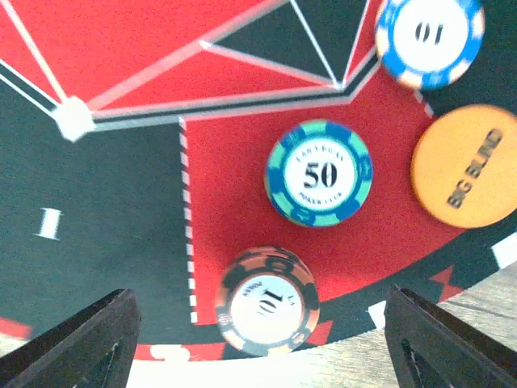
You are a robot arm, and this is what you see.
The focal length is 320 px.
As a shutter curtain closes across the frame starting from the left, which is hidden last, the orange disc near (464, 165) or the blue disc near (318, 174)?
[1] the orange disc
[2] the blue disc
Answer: [1]
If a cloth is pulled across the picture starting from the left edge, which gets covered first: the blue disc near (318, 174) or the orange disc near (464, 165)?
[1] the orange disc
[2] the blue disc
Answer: [2]
